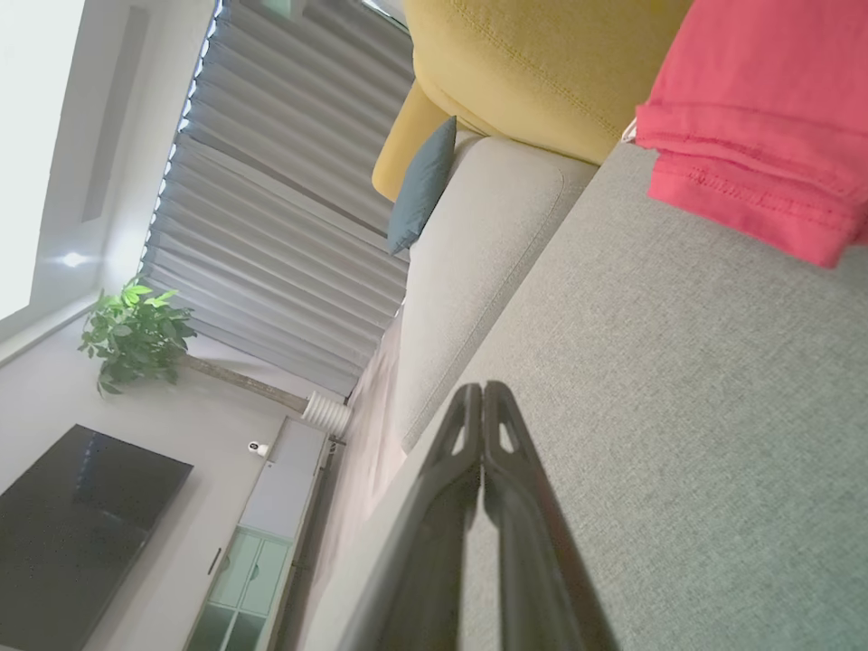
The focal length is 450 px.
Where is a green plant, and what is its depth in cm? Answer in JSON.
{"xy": [137, 328], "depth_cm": 304.5}
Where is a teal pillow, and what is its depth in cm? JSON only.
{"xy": [427, 174], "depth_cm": 167.6}
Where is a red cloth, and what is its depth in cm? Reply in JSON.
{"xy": [849, 118], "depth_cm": 13.0}
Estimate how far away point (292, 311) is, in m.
4.023
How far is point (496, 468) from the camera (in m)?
0.079
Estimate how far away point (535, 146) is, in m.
0.903
